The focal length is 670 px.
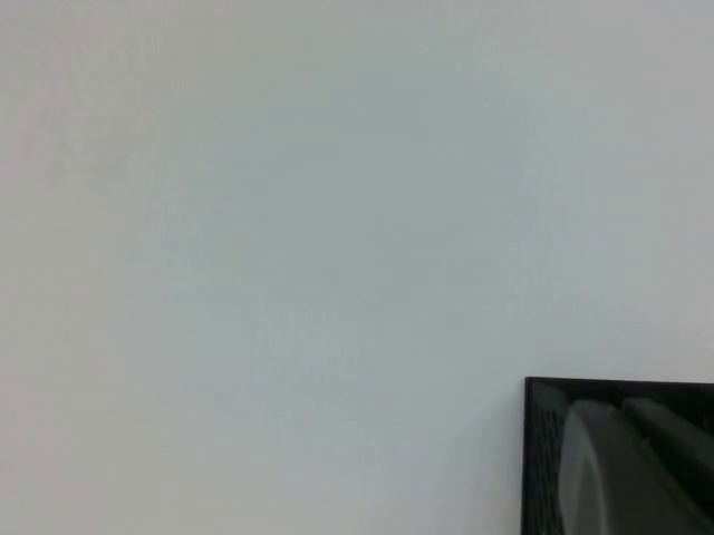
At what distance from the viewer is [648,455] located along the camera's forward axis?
0.297 ft

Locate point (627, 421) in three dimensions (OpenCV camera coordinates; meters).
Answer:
(0.041, 0.022, 0.101)

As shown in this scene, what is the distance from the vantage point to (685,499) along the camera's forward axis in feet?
0.265

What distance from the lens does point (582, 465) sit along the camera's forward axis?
100 mm

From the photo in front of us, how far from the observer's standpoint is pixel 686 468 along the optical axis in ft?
0.296

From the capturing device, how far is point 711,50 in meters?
0.235

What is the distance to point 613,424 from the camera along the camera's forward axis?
9.9 cm

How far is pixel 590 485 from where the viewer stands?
9.5cm

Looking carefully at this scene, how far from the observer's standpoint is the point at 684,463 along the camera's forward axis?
0.091 metres

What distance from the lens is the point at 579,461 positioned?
0.102 m
